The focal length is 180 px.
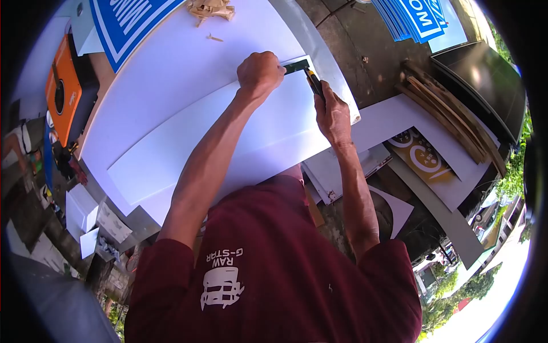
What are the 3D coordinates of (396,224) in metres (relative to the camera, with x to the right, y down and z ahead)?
(0.671, 0.254, 0.730)

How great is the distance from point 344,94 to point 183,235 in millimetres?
502

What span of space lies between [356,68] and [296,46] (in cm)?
91.5

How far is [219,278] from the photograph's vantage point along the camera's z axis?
0.621 ft

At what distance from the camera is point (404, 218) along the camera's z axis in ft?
2.336

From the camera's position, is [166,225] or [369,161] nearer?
[166,225]

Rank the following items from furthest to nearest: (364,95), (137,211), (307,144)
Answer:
(364,95)
(137,211)
(307,144)

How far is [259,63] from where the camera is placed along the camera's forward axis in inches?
10.78

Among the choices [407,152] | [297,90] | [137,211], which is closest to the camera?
[297,90]

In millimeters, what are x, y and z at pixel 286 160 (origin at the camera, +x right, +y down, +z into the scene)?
(48, -47, 510)

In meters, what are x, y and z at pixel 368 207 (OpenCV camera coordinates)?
(0.215, 0.066, 0.338)

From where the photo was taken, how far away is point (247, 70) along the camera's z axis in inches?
11.28

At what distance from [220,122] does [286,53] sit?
0.875 feet

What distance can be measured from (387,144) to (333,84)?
0.868 metres

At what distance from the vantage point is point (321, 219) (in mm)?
1067

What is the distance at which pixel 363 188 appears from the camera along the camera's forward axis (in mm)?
342

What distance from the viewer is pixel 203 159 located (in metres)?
0.263

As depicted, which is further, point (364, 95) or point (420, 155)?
point (364, 95)

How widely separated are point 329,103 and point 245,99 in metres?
0.169

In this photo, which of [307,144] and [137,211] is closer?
[307,144]

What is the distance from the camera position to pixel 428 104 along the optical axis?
0.860 m

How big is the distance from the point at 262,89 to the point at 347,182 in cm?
25.6

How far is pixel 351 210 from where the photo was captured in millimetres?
352
